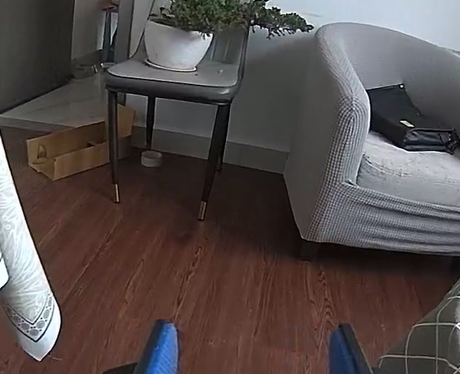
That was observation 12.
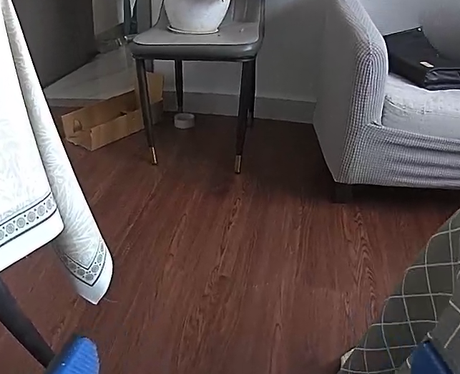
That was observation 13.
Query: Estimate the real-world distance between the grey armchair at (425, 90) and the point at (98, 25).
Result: 2.25 m.
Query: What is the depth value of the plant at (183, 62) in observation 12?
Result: 1.36 m.
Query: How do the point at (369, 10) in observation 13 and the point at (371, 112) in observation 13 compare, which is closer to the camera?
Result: The point at (371, 112) in observation 13.
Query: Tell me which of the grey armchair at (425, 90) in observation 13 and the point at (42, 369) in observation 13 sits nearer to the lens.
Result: The point at (42, 369) in observation 13.
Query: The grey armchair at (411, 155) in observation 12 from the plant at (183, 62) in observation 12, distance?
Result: 0.75 m.
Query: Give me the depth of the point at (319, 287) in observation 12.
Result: 1.18 m.
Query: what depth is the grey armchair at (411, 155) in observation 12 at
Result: 1.18 m.
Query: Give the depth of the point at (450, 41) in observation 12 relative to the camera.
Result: 1.49 m.
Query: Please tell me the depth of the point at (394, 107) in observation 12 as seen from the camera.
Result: 1.36 m.
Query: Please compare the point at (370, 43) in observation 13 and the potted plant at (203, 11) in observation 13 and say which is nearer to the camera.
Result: The point at (370, 43) in observation 13.
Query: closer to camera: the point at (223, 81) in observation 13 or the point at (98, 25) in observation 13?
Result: The point at (223, 81) in observation 13.
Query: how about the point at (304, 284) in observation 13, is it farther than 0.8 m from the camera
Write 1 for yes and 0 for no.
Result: 1
